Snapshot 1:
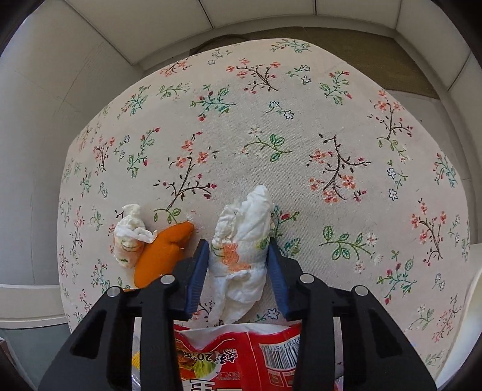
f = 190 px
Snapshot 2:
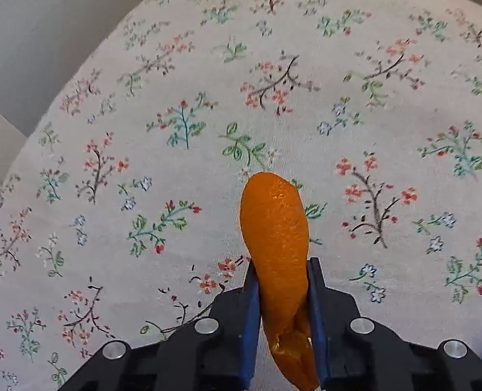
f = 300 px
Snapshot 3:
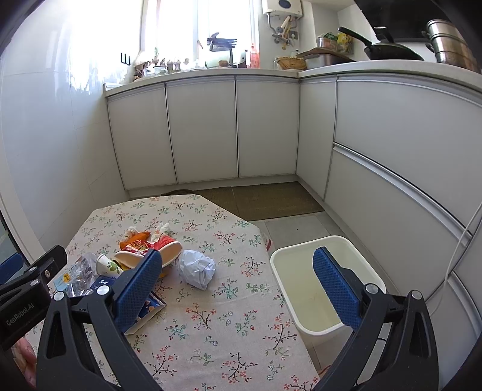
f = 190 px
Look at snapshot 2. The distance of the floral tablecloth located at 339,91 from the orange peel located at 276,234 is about 14.2cm.
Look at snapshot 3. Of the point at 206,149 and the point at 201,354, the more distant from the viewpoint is the point at 206,149.
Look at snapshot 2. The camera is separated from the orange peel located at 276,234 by 10.4cm.
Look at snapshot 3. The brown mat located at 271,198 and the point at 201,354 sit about 99.3cm from each other.
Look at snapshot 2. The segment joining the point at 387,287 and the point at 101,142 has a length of 23.8cm.
